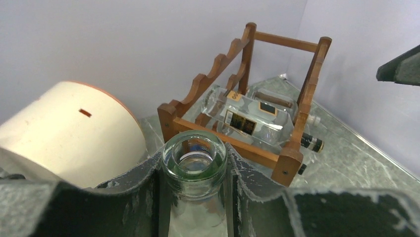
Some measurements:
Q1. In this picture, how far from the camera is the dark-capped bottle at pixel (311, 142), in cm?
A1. 44.9 centimeters.

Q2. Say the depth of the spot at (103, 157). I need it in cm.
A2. 38.4 centimeters.

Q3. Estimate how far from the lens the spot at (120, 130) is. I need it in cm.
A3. 41.5 centimeters.

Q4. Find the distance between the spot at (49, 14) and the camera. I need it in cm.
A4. 44.7 centimeters.

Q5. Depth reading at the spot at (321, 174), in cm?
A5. 56.5 centimeters.

